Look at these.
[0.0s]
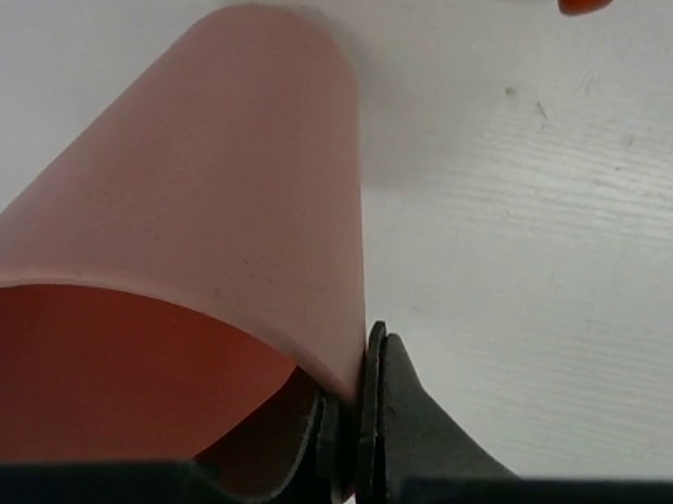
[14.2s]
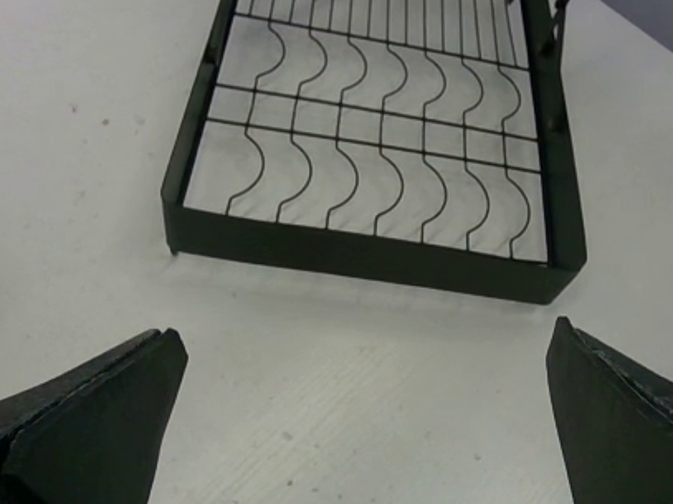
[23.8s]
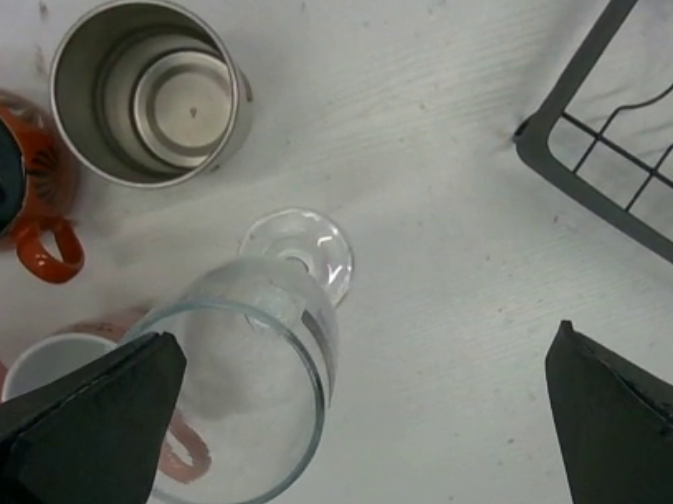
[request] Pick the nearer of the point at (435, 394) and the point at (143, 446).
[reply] The nearer one is the point at (143, 446).
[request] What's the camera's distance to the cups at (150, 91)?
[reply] The camera is 13.8 in from the cups at (150, 91).
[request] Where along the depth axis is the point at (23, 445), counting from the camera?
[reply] It's roughly 3.6 in from the lens.
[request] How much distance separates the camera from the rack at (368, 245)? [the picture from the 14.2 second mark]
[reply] About 16.2 in.
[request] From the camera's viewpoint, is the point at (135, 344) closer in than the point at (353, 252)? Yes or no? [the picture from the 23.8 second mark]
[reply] Yes.
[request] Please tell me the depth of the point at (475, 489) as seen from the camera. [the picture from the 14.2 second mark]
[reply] Close to 15.9 in.
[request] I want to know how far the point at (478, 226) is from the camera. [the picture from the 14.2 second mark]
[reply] Looks like 19.5 in.
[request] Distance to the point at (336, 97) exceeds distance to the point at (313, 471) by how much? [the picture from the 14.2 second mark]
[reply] It's 5.9 in farther away.
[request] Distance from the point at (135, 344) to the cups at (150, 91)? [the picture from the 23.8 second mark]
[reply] Approximately 9.6 in.
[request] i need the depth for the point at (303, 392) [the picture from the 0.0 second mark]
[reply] Somewhere near 4.0 in.
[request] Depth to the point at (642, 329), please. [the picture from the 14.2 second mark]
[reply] 19.1 in or so.
